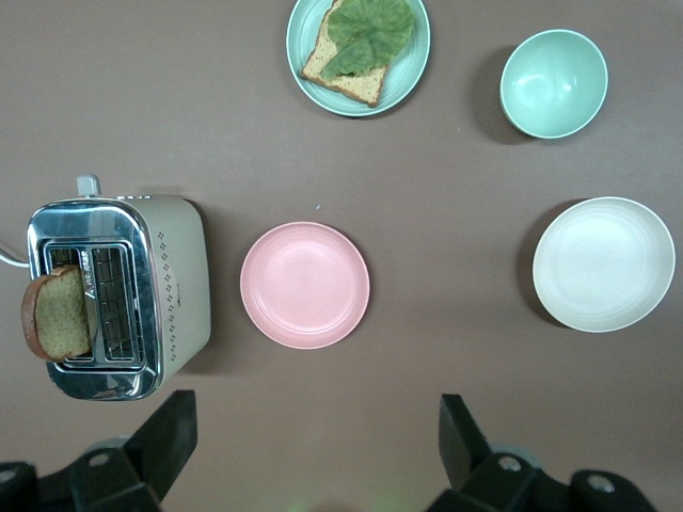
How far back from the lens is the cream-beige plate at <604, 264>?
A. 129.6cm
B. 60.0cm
B.
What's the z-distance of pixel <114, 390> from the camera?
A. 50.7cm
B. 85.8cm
A.
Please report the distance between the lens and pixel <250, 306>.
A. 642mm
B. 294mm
A.
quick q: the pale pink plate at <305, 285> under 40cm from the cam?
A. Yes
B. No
B.
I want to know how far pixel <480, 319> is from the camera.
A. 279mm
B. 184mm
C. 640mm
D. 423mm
C.
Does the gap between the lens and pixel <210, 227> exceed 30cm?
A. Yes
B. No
A.
